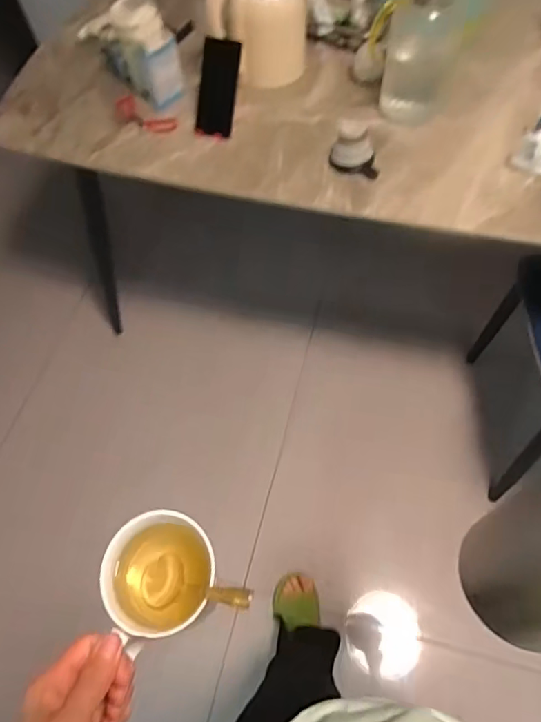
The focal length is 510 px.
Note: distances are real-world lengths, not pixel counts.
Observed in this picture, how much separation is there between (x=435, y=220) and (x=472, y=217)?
0.058m

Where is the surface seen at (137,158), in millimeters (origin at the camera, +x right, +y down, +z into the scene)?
(-248, -379, 949)

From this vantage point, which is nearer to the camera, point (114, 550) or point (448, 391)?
point (114, 550)

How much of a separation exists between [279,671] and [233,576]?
250 millimetres

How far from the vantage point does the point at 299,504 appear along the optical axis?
1297mm

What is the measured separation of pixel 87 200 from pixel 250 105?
1.554 ft

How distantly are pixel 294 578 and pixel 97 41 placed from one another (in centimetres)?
128.8

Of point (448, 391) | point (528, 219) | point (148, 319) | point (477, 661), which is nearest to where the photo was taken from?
point (528, 219)

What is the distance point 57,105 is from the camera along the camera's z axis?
3.460 ft

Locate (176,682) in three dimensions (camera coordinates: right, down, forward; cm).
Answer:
(-20.0, 68.6, 108.4)

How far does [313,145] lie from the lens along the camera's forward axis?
0.931m

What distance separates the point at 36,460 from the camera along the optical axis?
166.7cm

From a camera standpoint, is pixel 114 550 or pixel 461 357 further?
pixel 461 357

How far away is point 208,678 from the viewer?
3.667ft

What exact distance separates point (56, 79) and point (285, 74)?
0.502 meters

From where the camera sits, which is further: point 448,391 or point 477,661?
point 448,391

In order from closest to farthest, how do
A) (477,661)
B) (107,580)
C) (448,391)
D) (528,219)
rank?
(107,580), (528,219), (477,661), (448,391)

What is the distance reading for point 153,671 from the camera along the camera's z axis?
1.058 m

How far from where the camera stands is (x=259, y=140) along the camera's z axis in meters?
0.950

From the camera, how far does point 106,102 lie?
1.055 metres

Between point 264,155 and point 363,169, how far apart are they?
7.24 inches

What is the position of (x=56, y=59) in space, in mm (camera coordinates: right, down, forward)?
(-474, -669, 1127)

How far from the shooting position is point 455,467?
134.1 cm
